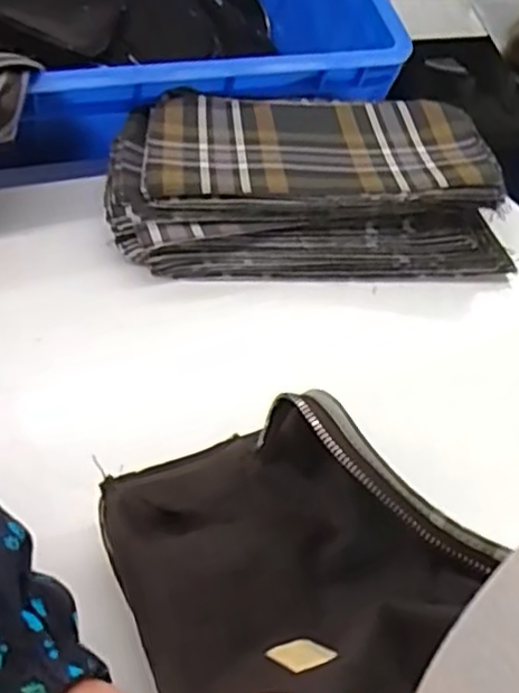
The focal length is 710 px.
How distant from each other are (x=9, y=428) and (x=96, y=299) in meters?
0.097

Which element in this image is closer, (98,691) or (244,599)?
(98,691)

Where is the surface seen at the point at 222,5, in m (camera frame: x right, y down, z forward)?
(-0.040, -0.397, 0.841)

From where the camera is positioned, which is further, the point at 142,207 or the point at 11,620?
the point at 142,207

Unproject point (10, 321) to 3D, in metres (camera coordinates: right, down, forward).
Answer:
(-0.150, -0.015, 0.452)

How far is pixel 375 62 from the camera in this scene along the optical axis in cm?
63.9

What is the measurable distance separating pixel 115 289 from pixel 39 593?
0.268 metres

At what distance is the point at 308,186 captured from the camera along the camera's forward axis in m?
0.511

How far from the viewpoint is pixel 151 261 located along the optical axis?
1.632 ft

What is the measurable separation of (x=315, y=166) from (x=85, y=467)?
0.886ft

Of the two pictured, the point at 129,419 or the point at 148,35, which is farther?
the point at 148,35

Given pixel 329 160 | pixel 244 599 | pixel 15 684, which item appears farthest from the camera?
pixel 329 160

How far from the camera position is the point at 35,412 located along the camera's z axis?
0.461m

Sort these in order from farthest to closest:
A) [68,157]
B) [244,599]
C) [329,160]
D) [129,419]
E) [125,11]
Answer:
[125,11] > [68,157] > [329,160] > [129,419] > [244,599]

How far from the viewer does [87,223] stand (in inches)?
21.40

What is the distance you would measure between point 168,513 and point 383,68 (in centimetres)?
48.5

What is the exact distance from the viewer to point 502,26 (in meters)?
1.008

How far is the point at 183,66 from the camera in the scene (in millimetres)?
586

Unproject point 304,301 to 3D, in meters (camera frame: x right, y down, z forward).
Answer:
(0.033, -0.032, 0.498)

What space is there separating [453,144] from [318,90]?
158 mm

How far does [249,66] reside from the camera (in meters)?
0.607

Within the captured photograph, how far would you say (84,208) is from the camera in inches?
21.89

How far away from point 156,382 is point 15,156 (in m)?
0.240
